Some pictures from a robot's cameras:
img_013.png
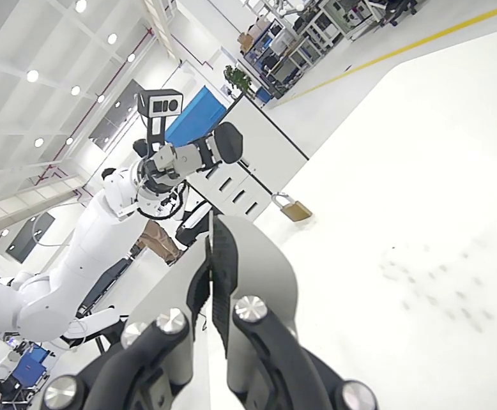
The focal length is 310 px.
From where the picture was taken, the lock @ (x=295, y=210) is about 1.6 ft away.
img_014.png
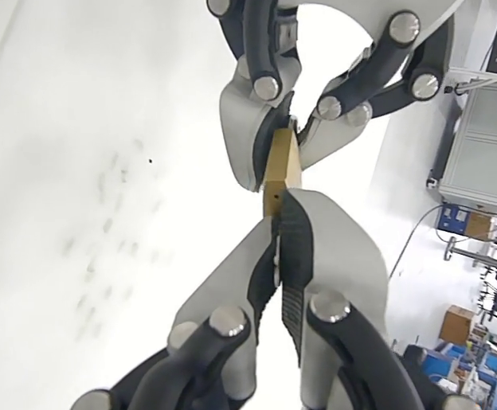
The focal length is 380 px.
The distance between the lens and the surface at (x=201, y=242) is 0.9 ft.
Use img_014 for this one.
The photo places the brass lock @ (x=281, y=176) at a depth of 0.4 ft.
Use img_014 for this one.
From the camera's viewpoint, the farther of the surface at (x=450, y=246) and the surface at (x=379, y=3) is the surface at (x=450, y=246).
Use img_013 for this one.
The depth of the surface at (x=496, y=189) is 0.9 ft.
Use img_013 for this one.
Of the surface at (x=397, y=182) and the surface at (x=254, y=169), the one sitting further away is the surface at (x=254, y=169).
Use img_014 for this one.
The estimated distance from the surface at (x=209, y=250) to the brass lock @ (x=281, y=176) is 0.6 ft.
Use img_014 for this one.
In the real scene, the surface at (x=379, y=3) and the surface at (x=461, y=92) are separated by 10.8 ft, point to point.
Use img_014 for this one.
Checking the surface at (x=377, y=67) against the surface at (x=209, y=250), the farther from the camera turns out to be the surface at (x=209, y=250).
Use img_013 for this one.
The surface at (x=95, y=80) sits 18.5 ft from the camera.
